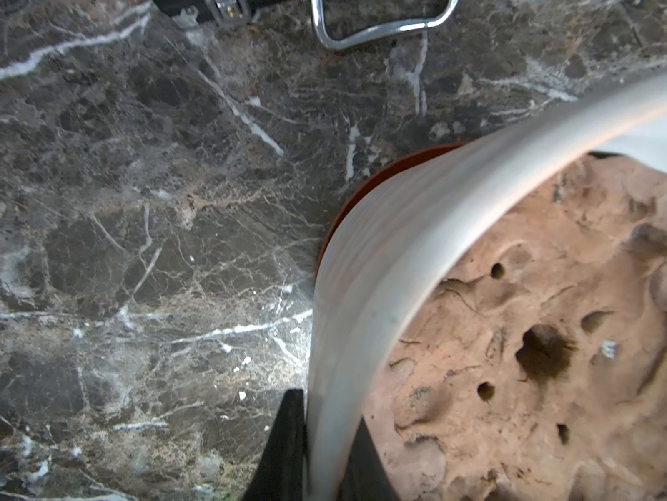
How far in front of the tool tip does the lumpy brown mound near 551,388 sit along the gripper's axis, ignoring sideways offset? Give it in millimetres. 8
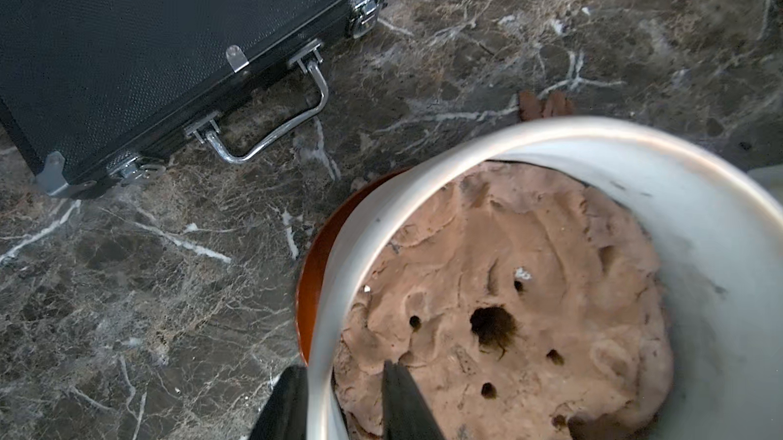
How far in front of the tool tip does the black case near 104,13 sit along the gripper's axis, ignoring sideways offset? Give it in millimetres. 185
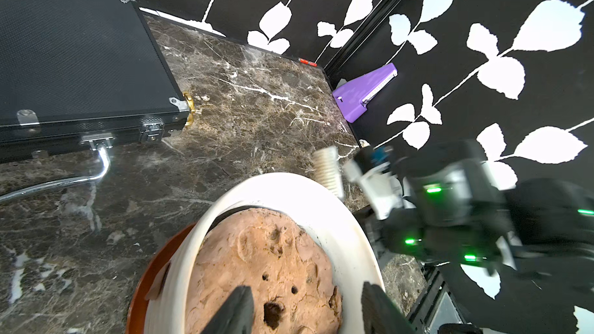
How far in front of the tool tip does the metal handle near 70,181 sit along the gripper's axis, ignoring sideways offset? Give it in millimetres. 147
